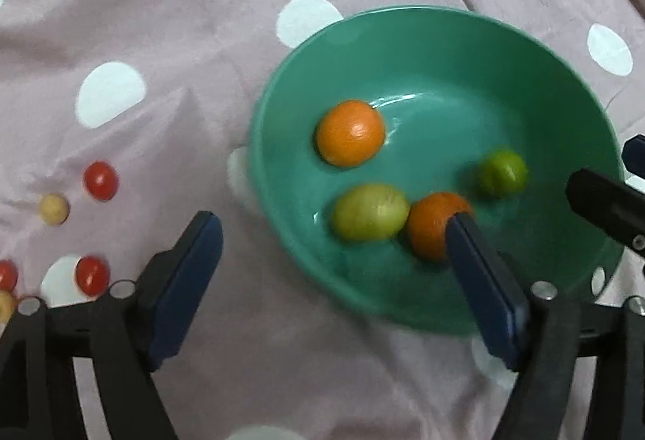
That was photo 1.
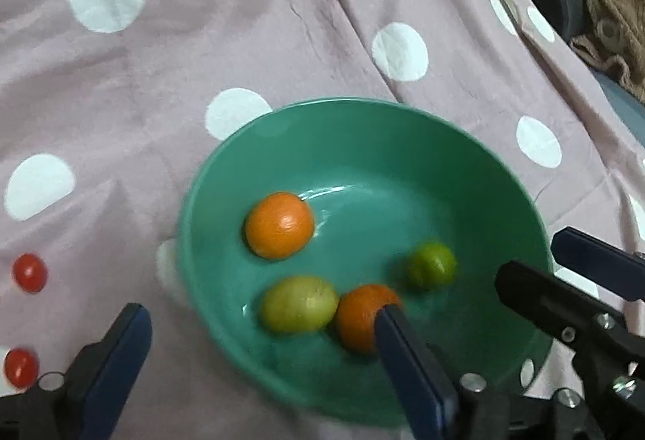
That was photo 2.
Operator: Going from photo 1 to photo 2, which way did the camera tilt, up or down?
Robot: up
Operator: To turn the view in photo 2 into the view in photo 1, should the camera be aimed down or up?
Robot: down
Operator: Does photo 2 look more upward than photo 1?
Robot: yes
